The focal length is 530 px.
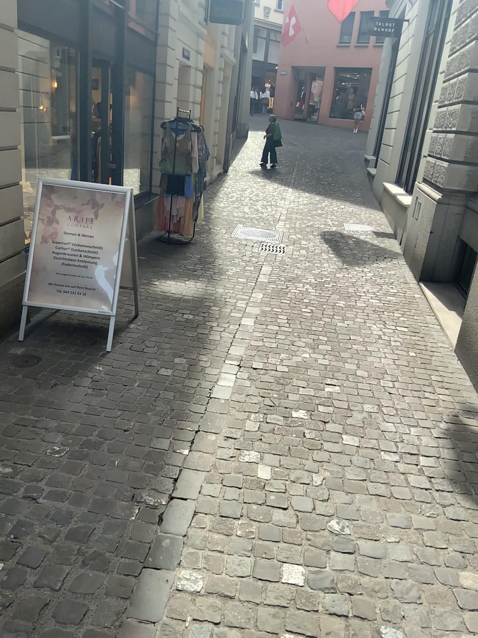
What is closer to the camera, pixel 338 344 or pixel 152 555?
pixel 152 555

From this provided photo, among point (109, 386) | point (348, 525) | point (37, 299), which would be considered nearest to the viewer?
point (348, 525)

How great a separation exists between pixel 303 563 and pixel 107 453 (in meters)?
1.07

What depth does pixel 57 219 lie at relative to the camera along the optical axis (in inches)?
148

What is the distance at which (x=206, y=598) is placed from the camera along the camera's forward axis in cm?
182

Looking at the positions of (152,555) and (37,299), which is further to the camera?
(37,299)

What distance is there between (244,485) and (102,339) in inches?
72.0

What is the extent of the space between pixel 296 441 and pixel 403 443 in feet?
1.98

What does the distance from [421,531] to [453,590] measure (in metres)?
0.31

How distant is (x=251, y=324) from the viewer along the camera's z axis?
4406mm

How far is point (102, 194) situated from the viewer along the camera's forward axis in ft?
12.5

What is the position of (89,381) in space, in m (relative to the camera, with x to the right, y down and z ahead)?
(-0.91, 0.42, 3.23)

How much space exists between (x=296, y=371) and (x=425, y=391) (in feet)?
2.93

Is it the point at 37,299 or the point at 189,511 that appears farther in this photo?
the point at 37,299

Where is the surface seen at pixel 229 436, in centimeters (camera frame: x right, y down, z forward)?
(-5, 66, 283)

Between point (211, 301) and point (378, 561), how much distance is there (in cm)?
307

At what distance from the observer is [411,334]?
4.73m

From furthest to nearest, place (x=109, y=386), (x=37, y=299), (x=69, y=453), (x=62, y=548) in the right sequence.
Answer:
(x=37, y=299) > (x=109, y=386) > (x=69, y=453) > (x=62, y=548)

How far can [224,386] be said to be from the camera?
3379 millimetres

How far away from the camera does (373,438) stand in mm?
2939

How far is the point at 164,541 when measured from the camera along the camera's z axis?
2.06 meters

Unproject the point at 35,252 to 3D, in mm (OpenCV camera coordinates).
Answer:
(-1429, -423, 3719)

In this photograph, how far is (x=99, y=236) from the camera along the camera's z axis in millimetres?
3764
